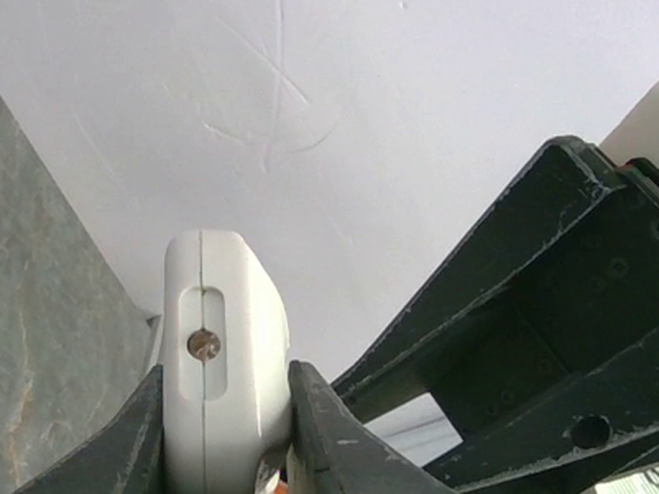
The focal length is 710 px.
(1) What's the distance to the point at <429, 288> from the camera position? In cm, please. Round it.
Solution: 20 centimeters.
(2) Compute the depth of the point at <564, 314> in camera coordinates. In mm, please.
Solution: 204 millimeters.
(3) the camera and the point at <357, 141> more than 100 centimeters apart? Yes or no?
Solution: No.
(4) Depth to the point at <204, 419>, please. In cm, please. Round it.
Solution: 10 centimeters.
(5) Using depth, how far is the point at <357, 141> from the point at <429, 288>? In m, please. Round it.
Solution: 0.54 meters.
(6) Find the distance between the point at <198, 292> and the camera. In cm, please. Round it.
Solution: 11 centimeters.
